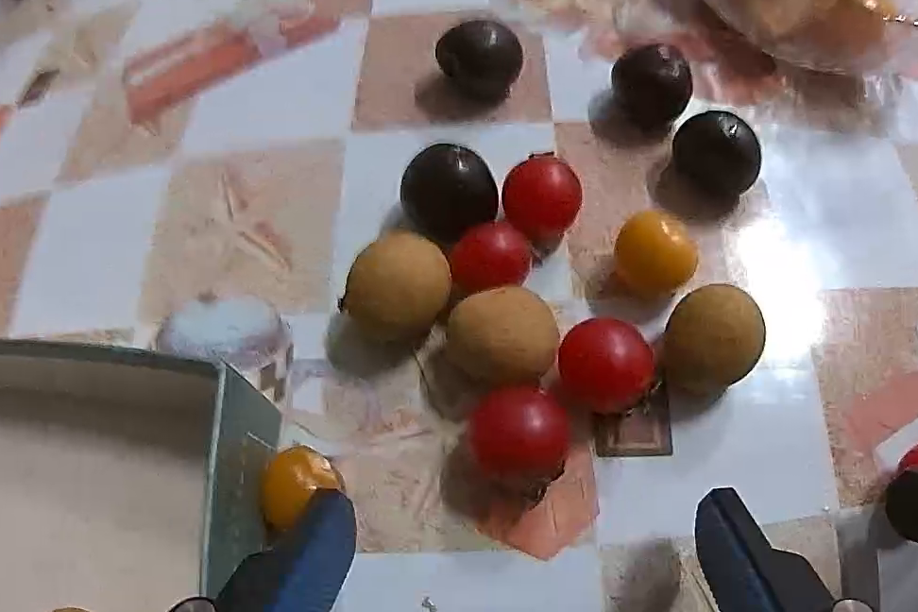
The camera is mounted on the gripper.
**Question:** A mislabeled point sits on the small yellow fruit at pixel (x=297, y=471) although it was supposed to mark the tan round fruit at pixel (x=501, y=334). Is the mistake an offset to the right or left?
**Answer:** left

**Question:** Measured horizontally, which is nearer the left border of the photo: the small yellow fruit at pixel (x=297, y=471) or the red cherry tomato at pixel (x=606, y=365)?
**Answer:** the small yellow fruit

